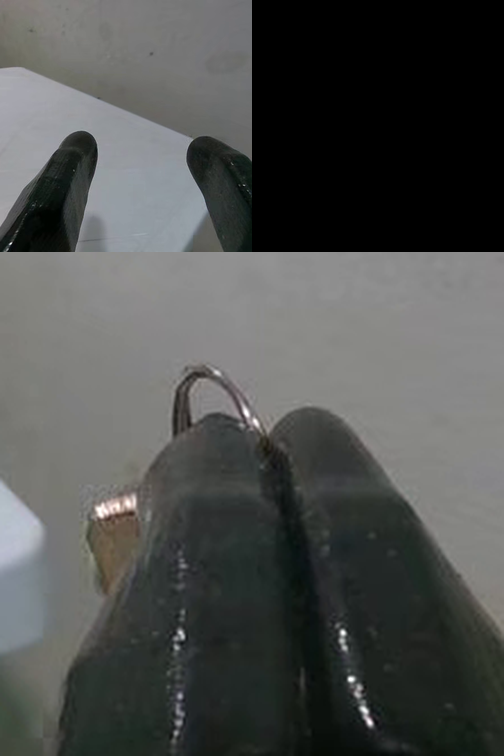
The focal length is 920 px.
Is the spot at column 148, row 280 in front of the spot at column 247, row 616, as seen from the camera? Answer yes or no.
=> No.
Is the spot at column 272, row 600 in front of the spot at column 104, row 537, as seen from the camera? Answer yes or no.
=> Yes.
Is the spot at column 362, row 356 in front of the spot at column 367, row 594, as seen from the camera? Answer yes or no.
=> No.
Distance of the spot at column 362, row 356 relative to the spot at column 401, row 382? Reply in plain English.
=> A straight line from the spot at column 401, row 382 to the spot at column 362, row 356 would be 0.8 inches long.
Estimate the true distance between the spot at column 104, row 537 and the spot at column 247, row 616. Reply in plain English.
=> The spot at column 247, row 616 lies at a distance from the spot at column 104, row 537 of about 2.3 inches.
